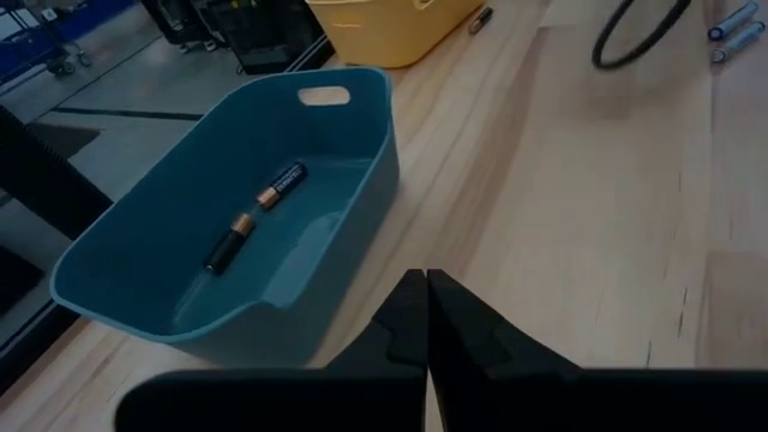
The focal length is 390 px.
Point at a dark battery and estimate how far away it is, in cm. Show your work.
Position in the image: (289, 179)
Edge pixels: (260, 205), (304, 166)
Size in pixels = √((304 - 260)² + (205 - 166)²) = 59 px
Real size ≈ 4.8 cm
Depth = focal length · real size / size in pixels = 390 · 4.8 / 59 = 31.7 cm
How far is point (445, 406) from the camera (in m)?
0.081
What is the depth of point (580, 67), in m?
0.327
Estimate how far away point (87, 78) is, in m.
3.715
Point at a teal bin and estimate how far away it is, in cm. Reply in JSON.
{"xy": [246, 317], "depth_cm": 16.2}
